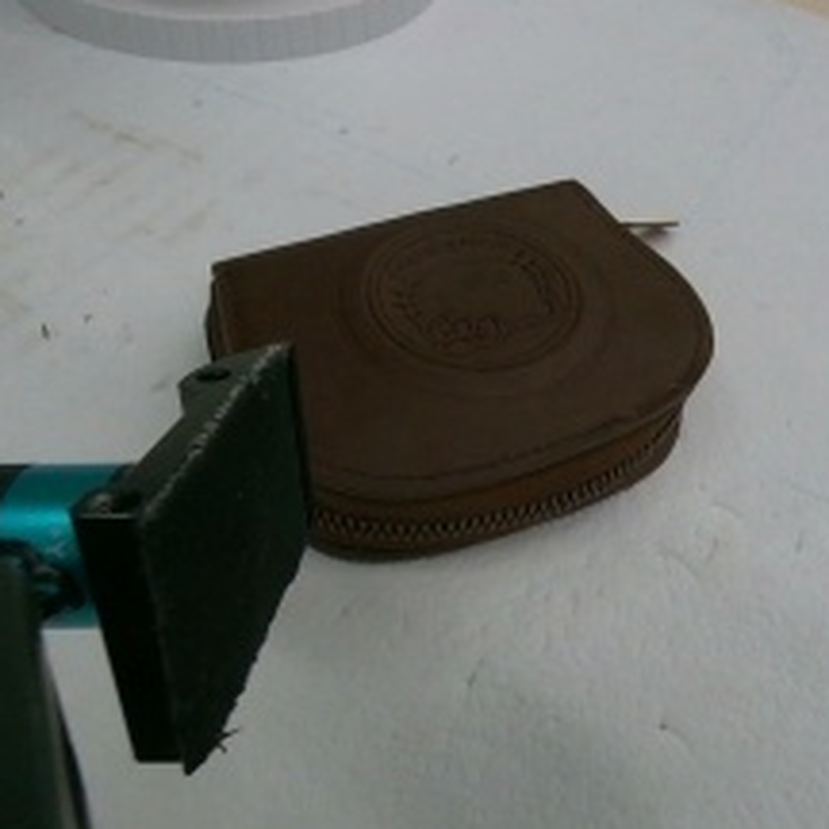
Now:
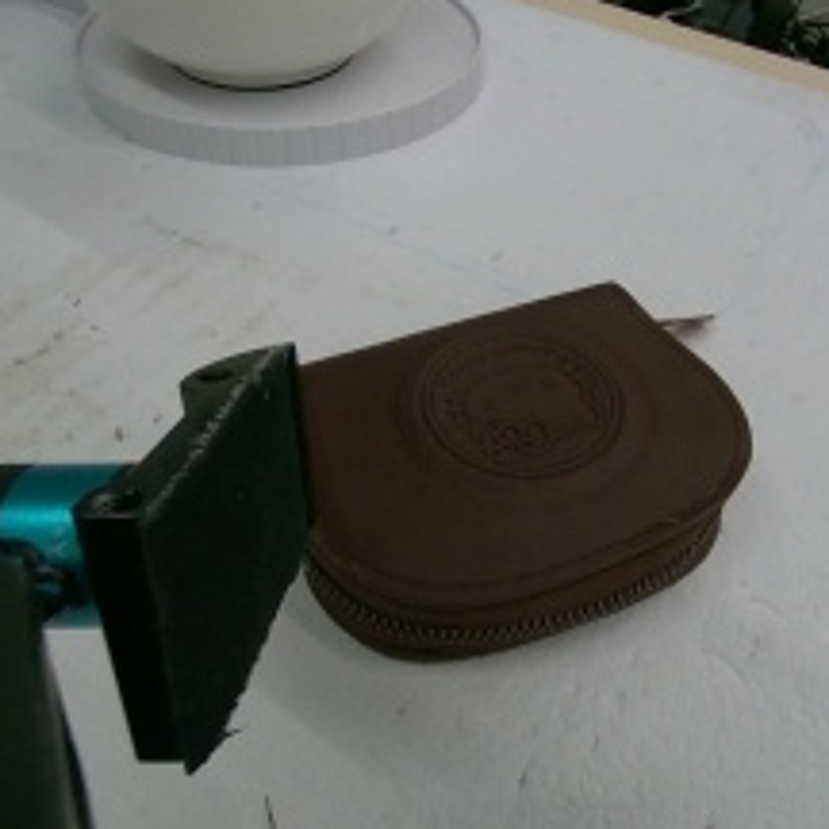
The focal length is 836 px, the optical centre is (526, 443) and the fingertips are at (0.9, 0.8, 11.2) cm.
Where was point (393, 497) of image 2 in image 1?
[336, 388]
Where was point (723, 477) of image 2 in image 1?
[683, 374]
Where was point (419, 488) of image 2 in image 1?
[364, 379]
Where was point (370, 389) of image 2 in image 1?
[312, 281]
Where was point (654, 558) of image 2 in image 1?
[610, 454]
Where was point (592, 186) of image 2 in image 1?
[555, 90]
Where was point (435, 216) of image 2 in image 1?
[389, 117]
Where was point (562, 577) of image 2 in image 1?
[513, 470]
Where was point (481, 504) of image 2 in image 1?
[430, 396]
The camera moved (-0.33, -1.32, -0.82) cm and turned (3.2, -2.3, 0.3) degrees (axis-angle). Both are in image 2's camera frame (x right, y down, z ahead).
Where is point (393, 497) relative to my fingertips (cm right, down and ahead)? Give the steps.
Same point in image 1: (336, 388)
Lens distortion: small
Corrected for the turn = (336, 388) rotated by (-3.2, 2.3, -0.3) degrees = (371, 436)
Parallax in y = 436 - 497 = -61 px
Pixels from centre = 436 - 443 = -7 px
Depth = (focal length * move down - pixels from centre * move ahead) / parallax = (836 * (-1.32) - (-7) * (-0.82)) / (-61) = (-1103.52 - 5.74) / (-61) = -1109.26 / (-61) = 18.2 cm
Right of the camera = (x - centre x) * depth / focal length = (393 - 526) * 18.2 / 836 = -2.9 cm
Down from the camera = (y - centre y) * depth / focal length = (497 - 443) * 18.2 / 836 = 1.2 cm
Offset = (right, down, depth) - fingertips = (-2.9, 1.2, 18.2) - (0.9, 0.8, 11.2) = (-3.8, 0.4, 7.0) cm
Between the fingers? no
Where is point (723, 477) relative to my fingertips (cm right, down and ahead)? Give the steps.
Same point in image 1: (683, 374)
Lens distortion: small
Corrected for the turn = (683, 374) rotated by (-3.2, 2.3, -0.3) degrees = (717, 420)
Parallax in y = 420 - 477 = -57 px
Pixels from centre = 420 - 443 = -23 px
Depth = (focal length * move down - pixels from centre * move ahead) / parallax = (836 * (-1.32) - (-23) * (-0.82)) / (-57) = (-1103.52 - 18.86) / (-57) = -1122.38 / (-57) = 19.7 cm
Right of the camera = (x - centre x) * depth / focal length = (723 - 526) * 19.7 / 836 = 4.6 cm
Down from the camera = (y - centre y) * depth / focal length = (477 - 443) * 19.7 / 836 = 0.8 cm
Offset = (right, down, depth) - fingertips = (4.6, 0.8, 19.7) - (0.9, 0.8, 11.2) = (3.7, 0.0, 8.5) cm
Between the fingers? no
